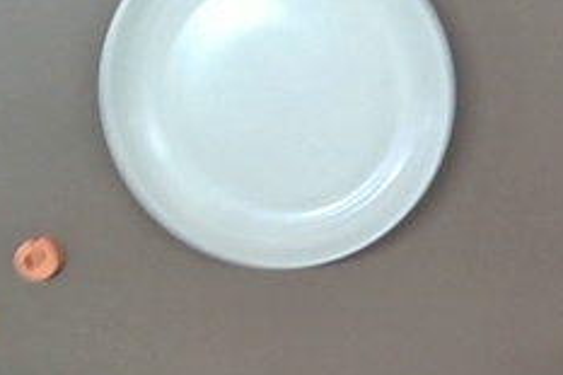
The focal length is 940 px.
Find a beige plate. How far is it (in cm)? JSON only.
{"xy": [279, 90], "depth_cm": 54.8}
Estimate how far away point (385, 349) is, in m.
0.59
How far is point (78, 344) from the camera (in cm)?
59.3
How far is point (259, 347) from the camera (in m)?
0.59
